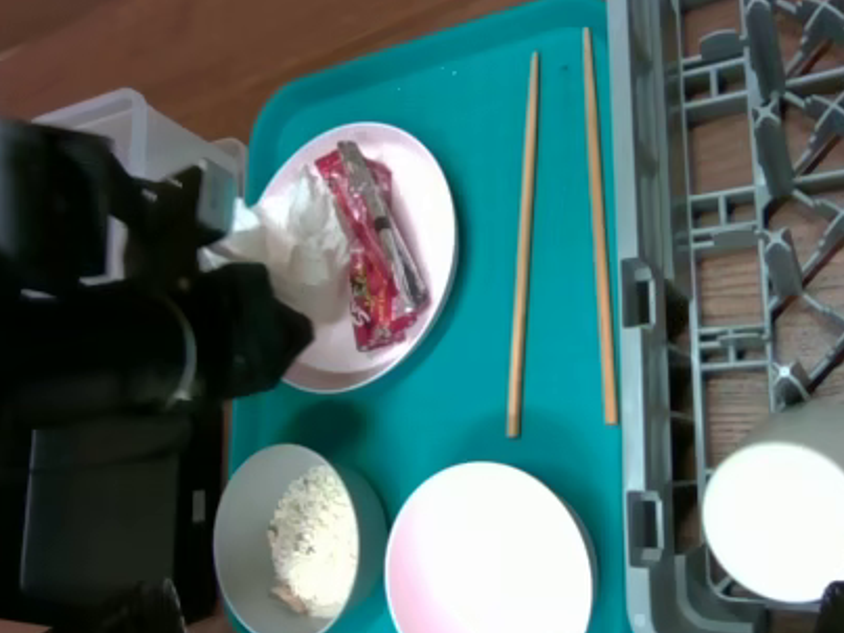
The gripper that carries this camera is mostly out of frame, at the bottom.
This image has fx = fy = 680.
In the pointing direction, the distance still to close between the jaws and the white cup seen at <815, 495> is 117 mm.
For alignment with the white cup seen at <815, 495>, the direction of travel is right.
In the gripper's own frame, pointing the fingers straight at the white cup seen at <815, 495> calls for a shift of 106 mm right and 61 mm down.
